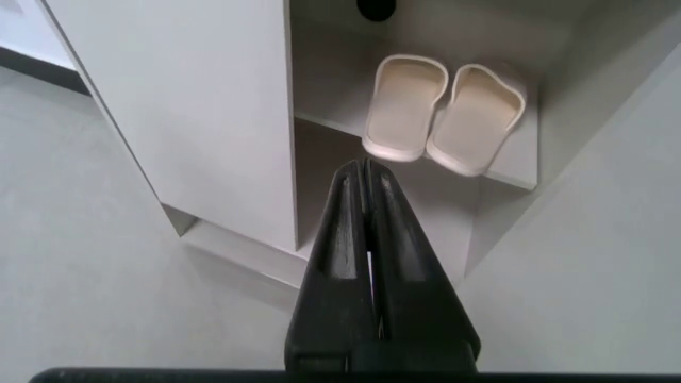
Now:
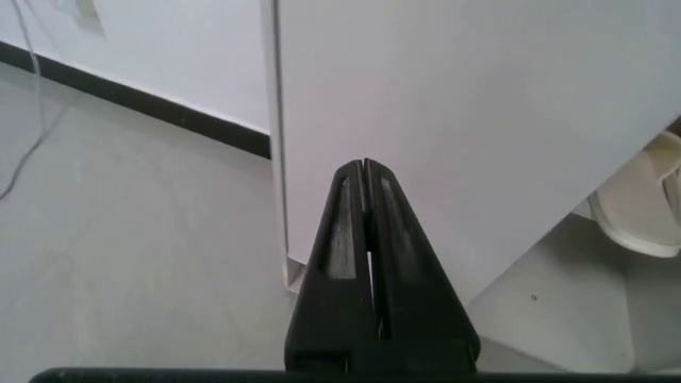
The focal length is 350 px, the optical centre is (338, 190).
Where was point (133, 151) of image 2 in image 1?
[62, 123]
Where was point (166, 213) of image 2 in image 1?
[83, 175]
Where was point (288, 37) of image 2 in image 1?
out of view
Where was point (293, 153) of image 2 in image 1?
[92, 80]
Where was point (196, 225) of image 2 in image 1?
[108, 185]
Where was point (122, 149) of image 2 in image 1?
[53, 122]
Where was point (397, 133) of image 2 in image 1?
[139, 47]
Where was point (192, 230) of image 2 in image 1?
[103, 190]
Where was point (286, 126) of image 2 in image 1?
[72, 51]
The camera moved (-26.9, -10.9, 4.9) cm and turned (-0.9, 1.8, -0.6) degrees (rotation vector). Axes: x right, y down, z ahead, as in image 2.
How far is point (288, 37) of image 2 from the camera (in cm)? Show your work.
Match in image 1: out of view, so can't triangulate
Estimated depth: about 26.8 cm
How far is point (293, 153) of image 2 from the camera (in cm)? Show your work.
Match in image 1: (92, 80)
Lens distortion: small
Corrected for the turn = (92, 80) rotated by (0.9, -1.8, 0.6) degrees = (75, 69)
Parallax in x = 75 - 293 = -218 px
Pixels from centre = 75 - 338 = -263 px
Depth = (focal length * move right - pixels from centre * move ahead) / parallax = (350 * (-26.9) - (-263) * 4.9) / (-218) = (-9415 - (-1288.7)) / (-218) = -8126.3 / (-218) = 37.3 cm
